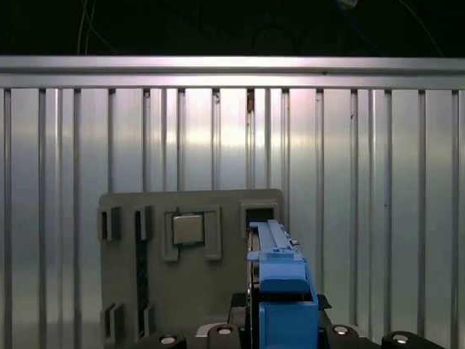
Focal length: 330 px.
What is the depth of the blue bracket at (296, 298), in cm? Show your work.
Real size ≈ 2.1 cm
Edge pixels: (261, 302), (316, 296)
Apparent size = √((316 - 261)² + (302 - 296)²) = 55 px
Distance = focal length × real size / apparent size = 330 × 2.1 / 55 = 12.6 cm
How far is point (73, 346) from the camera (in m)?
0.378
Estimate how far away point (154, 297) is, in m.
0.372
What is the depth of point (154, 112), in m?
0.381
